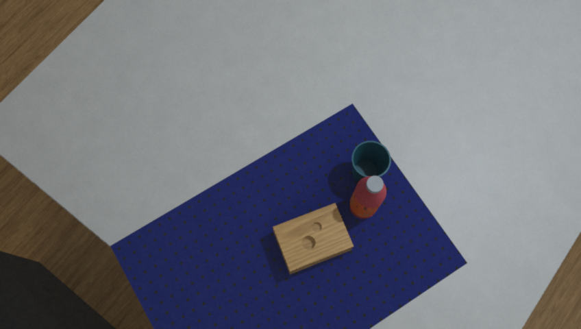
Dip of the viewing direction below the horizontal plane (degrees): 72 degrees
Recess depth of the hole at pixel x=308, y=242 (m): 0.012 m
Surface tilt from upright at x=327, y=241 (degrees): 90 degrees
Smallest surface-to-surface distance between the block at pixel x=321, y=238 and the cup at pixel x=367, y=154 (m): 0.072 m
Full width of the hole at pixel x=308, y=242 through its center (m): 0.027 m
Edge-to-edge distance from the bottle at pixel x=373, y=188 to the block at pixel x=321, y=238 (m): 0.032 m
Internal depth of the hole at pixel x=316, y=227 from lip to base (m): 0.007 m
